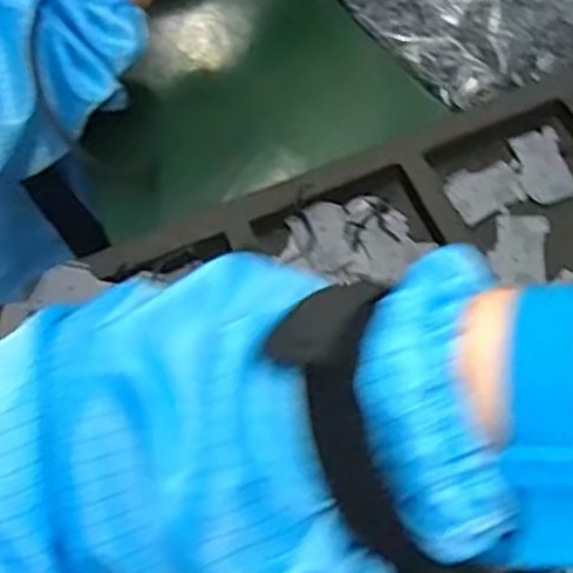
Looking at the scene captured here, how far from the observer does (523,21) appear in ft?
1.708

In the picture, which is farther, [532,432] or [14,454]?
[14,454]

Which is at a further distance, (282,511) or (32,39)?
(32,39)

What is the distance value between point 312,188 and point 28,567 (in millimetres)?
293

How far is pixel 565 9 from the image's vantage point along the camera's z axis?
53.2cm

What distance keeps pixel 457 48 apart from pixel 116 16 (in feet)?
0.760

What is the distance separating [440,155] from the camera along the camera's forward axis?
19.12 inches

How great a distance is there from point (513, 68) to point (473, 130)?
71mm

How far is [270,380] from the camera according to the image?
0.700 ft

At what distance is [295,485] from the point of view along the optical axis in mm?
210

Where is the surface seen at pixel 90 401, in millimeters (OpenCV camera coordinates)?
(-53, 31, 226)

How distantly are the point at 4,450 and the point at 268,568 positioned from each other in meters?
0.080

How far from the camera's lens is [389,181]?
1.600ft

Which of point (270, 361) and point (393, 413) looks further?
point (270, 361)

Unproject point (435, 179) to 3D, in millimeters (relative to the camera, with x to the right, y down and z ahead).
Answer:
(94, -67, 487)

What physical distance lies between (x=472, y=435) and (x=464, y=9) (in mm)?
431

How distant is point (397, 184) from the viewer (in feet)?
1.603

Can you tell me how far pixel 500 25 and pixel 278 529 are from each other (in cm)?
41.9

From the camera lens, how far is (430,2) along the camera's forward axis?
1.797ft

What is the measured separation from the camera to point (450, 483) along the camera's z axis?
18.9 centimetres

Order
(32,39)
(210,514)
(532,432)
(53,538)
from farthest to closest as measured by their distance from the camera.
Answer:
(32,39), (53,538), (210,514), (532,432)

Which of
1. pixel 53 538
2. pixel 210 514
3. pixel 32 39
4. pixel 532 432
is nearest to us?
pixel 532 432

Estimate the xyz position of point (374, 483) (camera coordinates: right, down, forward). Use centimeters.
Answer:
(2.2, 4.9, 20.0)
